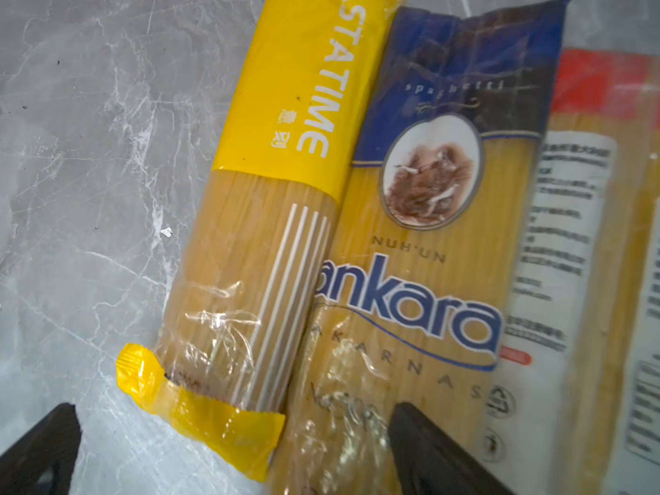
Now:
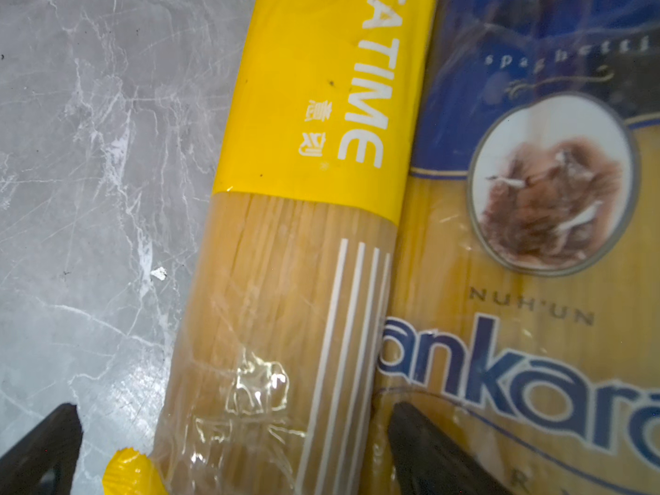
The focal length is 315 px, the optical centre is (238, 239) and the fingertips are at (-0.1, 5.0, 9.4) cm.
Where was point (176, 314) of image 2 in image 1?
[177, 262]
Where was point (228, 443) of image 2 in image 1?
[204, 331]
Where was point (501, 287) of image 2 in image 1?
[393, 236]
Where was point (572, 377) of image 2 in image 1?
[426, 294]
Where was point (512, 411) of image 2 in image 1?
[388, 315]
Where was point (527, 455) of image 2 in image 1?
[393, 341]
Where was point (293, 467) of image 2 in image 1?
[246, 343]
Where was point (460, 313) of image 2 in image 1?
[365, 252]
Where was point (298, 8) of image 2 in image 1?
[281, 43]
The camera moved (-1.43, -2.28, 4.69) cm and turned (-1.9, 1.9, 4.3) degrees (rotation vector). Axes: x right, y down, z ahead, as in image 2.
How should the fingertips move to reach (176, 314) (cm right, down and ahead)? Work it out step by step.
Same point in image 1: (177, 262)
Lens distortion: small
With the camera's turn undone = (177, 262) rotated by (1.9, -1.9, -4.3) degrees = (168, 257)
Parallax in y = 257 - 314 = -57 px
Pixels from centre = 257 - 239 = 18 px
Depth = (focal length * move down - pixels from centre * move ahead) / parallax = (315 * (-2.28) - 18 * 4.69) / (-57) = (-718.2 - 84.42) / (-57) = -802.62 / (-57) = 14.1 cm
Right of the camera ≈ -2.8 cm
Down from the camera ≈ 3.2 cm
Offset = (right, down, depth) - fingertips = (-2.8, 3.2, 14.1) - (-0.1, 5.0, 9.4) = (-2.7, -1.8, 4.7) cm
Between the fingers? no
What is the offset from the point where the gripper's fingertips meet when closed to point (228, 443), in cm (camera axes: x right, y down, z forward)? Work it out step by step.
Same point in image 1: (204, 331)
Lens distortion: small
With the camera's turn undone = (204, 331) rotated by (1.9, -1.9, -4.3) degrees = (200, 323)
Parallax in y = 323 - 443 = -120 px
Pixels from centre = 323 - 239 = 84 px
Depth = (focal length * move down - pixels from centre * move ahead) / parallax = (315 * (-2.28) - 84 * 4.69) / (-120) = (-718.2 - 393.96) / (-120) = -1112.16 / (-120) = 9.3 cm
Right of the camera ≈ -0.3 cm
Down from the camera ≈ 5.6 cm
Offset = (right, down, depth) - fingertips = (-0.3, 5.6, 9.3) - (-0.1, 5.0, 9.4) = (-0.2, 0.6, -0.1) cm
Between the fingers? yes
